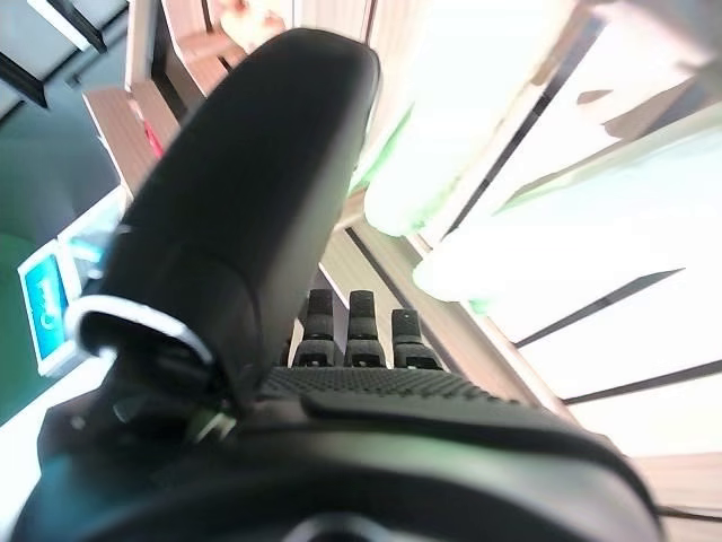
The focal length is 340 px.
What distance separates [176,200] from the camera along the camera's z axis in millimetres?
54

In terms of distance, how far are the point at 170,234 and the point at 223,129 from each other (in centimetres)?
2.2

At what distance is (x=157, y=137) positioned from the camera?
572 millimetres

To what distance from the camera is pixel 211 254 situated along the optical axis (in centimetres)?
5.1

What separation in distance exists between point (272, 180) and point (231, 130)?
0.041ft

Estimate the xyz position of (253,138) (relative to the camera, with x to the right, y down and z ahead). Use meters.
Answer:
(-0.014, -0.023, 0.059)

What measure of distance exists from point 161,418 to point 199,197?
0.04m

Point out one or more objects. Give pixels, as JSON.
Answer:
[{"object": "pale cabbages", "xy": [450, 134]}]

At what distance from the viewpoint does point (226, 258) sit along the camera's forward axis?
2.00 inches

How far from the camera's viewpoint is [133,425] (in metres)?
0.05

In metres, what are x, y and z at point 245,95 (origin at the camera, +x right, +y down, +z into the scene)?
(-0.016, -0.033, 0.064)

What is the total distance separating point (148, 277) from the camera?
0.159 feet

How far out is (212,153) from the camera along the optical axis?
5.8 centimetres

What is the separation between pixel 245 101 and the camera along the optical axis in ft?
0.21
